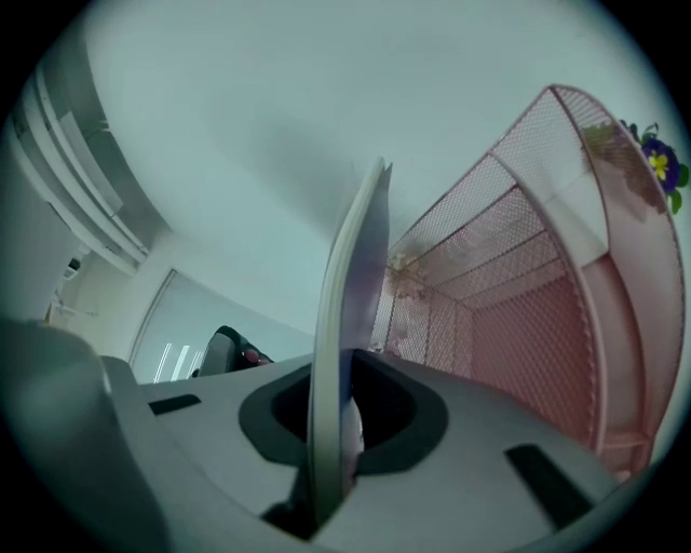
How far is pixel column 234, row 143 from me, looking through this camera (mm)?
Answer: around 294 millimeters
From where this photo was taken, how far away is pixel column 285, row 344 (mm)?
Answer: around 1176 millimeters
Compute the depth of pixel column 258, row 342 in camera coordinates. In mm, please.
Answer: around 1103 millimeters
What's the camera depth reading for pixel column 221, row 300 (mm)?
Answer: around 1098 millimeters
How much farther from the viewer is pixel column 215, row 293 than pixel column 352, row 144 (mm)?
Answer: around 836 millimeters
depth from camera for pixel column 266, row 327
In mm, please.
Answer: around 1166 millimeters
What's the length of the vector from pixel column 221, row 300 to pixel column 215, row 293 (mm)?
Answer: around 86 millimeters
